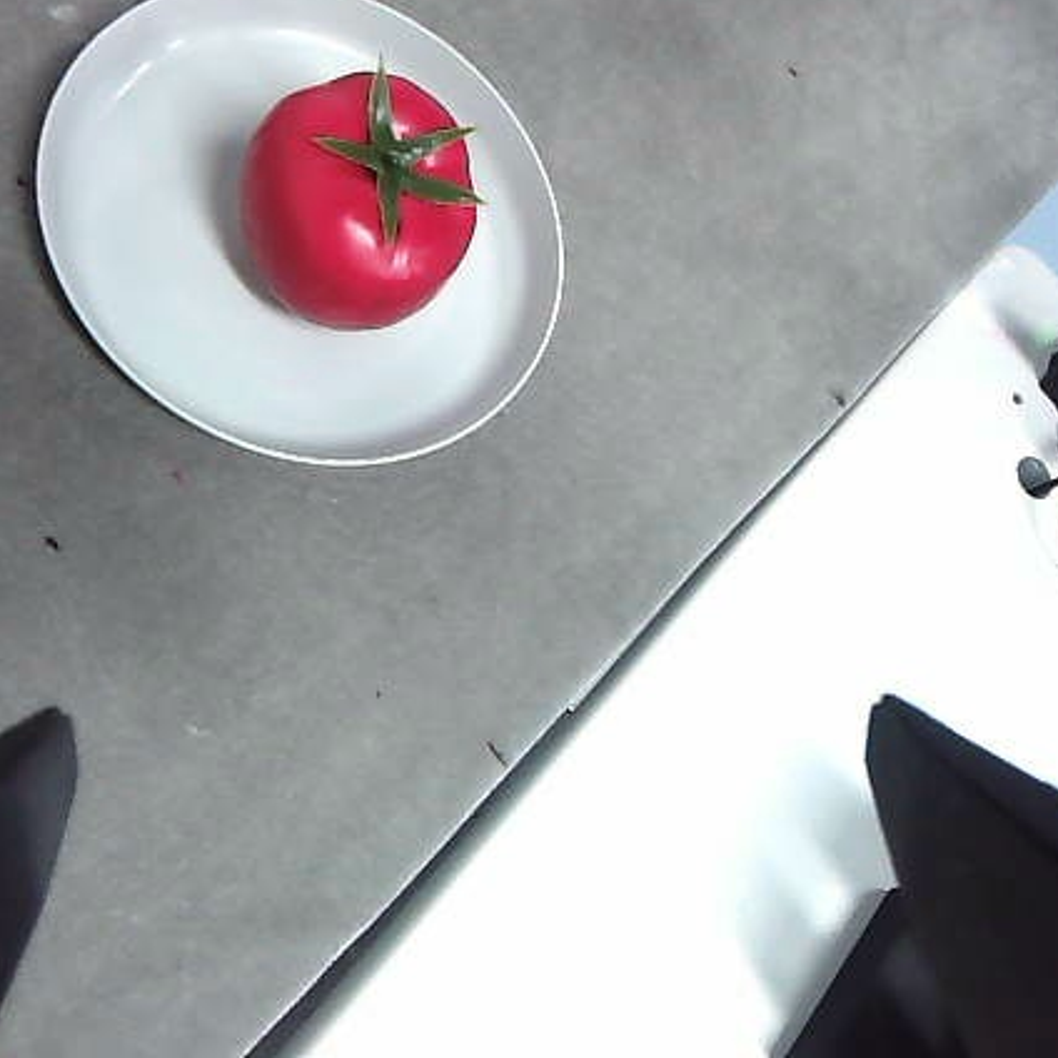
Operator: Which is longer in reality, the plate at (165, 96) or the glossy red tomato at (360, 198)?
A: the glossy red tomato B: the plate
Robot: B
Operator: Could you work out how the plate at (165, 96) must move to reach the glossy red tomato at (360, 198), in terms of the camera's left/right, up/down and forward/back?
A: 2.9 in left / 1.8 in up / 1.7 in back B: 2.9 in right / 1.8 in up / 1.7 in back C: 2.9 in right / 1.8 in down / 1.7 in back D: 2.9 in left / 1.8 in down / 1.7 in back
Robot: C
